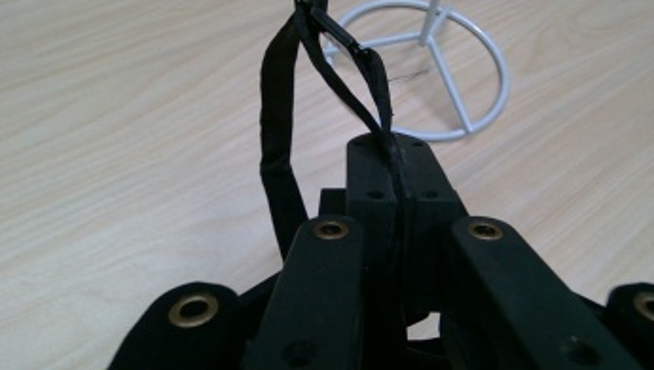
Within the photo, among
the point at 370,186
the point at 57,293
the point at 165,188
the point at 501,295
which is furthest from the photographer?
the point at 165,188

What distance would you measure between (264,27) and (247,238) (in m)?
0.171

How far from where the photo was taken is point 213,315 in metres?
0.063

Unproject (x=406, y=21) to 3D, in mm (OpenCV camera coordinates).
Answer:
(65, -133, 327)

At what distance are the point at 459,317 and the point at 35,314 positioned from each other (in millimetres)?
220

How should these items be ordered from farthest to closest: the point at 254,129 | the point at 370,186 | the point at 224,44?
the point at 224,44
the point at 254,129
the point at 370,186

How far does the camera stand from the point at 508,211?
25.1cm

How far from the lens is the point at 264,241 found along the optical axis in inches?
9.25

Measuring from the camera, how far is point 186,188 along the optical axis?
248 mm

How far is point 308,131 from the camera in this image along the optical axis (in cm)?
27.0

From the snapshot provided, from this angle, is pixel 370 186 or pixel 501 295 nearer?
pixel 501 295

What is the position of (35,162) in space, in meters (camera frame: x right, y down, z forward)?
(-0.171, -0.014, 0.252)

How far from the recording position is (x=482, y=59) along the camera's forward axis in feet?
1.020

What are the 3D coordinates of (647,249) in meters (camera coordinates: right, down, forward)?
(0.200, 0.040, 0.243)

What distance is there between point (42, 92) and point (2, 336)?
0.500 ft

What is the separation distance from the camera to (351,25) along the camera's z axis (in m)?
0.319

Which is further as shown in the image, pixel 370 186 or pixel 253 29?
pixel 253 29

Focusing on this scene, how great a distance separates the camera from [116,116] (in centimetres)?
27.1

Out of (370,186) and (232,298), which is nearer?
(232,298)

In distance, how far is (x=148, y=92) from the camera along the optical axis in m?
0.281

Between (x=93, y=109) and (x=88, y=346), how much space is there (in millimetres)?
146

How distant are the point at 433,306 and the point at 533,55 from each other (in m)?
0.300

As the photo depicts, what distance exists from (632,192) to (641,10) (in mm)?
211
